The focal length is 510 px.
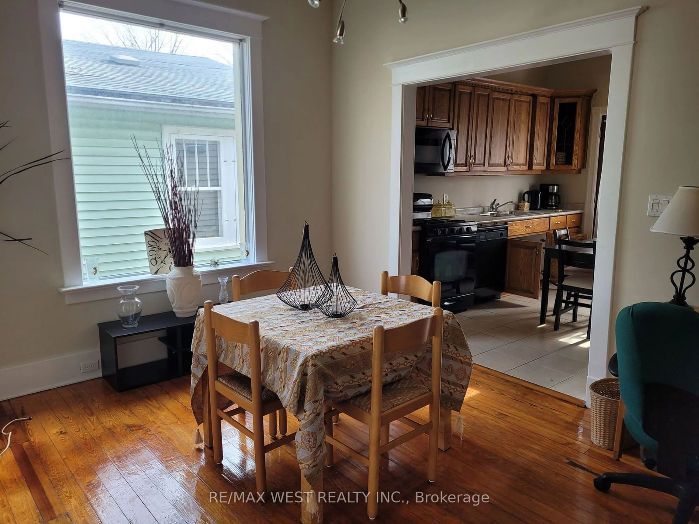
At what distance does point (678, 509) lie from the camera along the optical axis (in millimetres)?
1923

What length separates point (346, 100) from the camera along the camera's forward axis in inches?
168

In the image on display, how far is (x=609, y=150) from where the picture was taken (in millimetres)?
2771

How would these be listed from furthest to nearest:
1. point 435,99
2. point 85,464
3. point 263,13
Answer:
1. point 435,99
2. point 263,13
3. point 85,464

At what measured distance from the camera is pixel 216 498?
2176 millimetres

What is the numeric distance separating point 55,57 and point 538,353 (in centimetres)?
390

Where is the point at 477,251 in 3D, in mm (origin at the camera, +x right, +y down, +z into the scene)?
(1285, -104, 5117)

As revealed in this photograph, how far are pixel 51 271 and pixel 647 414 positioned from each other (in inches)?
131

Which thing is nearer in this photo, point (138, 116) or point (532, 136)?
point (138, 116)

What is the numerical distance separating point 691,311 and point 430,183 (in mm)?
3623

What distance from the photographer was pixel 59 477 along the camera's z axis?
7.63ft

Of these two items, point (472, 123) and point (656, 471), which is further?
point (472, 123)

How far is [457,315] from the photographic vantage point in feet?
16.4

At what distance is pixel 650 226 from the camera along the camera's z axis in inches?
105

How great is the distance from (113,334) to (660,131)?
3.32 metres

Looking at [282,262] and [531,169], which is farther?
[531,169]

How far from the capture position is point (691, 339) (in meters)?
2.03

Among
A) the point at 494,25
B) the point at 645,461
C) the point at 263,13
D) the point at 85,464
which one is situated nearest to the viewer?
the point at 645,461

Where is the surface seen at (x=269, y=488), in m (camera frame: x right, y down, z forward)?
(-0.36, 1.01, 2.26)

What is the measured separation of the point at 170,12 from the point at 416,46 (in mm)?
1716

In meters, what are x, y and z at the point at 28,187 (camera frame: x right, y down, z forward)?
(-1.94, -0.45, 3.07)

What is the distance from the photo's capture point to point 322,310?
2.42 metres

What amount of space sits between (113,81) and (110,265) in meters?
1.23
